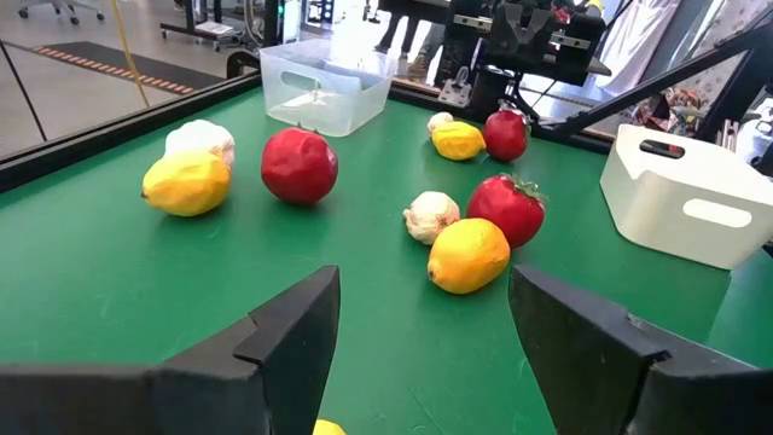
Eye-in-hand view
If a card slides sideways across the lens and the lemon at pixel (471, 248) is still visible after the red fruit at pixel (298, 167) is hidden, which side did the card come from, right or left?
left
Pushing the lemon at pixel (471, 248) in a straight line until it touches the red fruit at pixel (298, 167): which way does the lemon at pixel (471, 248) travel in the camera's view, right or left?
left
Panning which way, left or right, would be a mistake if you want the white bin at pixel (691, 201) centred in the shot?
left
